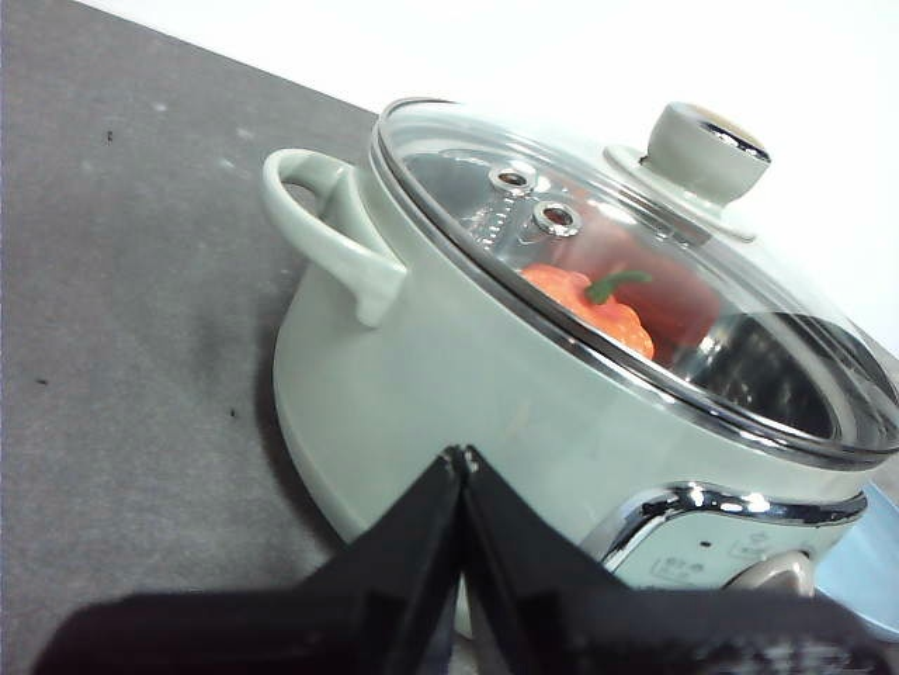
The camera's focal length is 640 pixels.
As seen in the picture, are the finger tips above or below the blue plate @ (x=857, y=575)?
The finger tips appear above the blue plate @ (x=857, y=575) in the picture.
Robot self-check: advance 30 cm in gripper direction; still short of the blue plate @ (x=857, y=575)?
No
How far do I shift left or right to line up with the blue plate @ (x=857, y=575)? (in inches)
Just about 10.1 in to the right.
